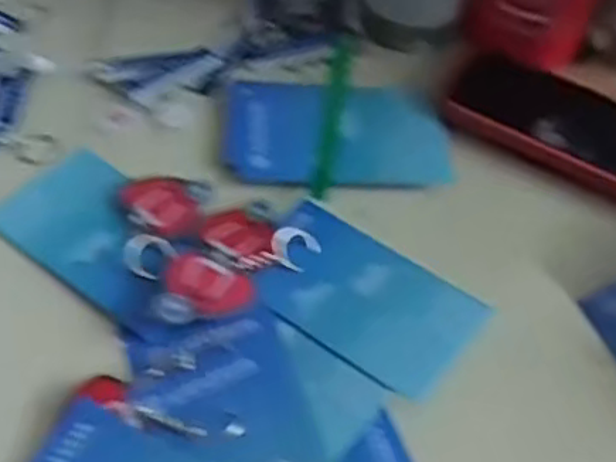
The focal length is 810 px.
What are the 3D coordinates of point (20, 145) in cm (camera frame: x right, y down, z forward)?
(-18.2, -5.4, 50.6)

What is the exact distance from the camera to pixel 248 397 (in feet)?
1.29

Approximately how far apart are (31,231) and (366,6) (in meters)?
0.31

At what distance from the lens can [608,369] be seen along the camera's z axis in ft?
1.46

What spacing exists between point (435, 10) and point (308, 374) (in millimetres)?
325

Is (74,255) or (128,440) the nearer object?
(128,440)

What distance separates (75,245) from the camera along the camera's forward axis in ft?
1.50

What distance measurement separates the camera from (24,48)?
0.57m

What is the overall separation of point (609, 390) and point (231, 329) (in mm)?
207

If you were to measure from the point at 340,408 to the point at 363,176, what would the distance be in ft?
0.56

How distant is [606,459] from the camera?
1.405ft

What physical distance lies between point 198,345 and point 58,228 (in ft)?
0.39

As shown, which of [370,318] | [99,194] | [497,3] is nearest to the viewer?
[370,318]

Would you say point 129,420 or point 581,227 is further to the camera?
point 581,227

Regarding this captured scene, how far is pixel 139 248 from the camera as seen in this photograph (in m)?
0.45

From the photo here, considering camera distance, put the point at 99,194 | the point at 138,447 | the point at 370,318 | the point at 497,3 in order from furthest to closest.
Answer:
the point at 497,3
the point at 99,194
the point at 370,318
the point at 138,447

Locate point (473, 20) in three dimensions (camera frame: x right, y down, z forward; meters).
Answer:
(0.124, -0.157, 0.604)

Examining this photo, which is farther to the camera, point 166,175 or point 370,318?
point 166,175

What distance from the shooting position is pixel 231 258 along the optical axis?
45.7 centimetres

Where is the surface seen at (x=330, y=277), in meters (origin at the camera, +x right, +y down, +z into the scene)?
(0.013, 0.026, 0.459)

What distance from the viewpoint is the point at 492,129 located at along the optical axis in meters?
0.54

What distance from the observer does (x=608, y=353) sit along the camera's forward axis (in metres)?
0.45

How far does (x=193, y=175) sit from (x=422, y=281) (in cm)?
15.8
